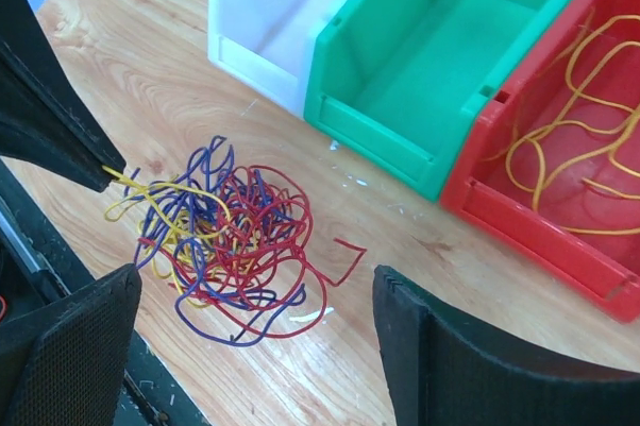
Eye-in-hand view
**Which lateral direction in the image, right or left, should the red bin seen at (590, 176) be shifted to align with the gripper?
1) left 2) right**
1

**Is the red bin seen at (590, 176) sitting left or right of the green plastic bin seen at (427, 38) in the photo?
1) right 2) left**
1

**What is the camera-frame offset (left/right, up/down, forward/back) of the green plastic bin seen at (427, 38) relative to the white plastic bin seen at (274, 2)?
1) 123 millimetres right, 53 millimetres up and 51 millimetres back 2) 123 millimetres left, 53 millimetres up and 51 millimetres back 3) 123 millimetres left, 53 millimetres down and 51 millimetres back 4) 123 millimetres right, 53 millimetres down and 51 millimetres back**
4

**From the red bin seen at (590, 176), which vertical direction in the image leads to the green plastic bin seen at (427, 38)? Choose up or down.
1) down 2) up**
2

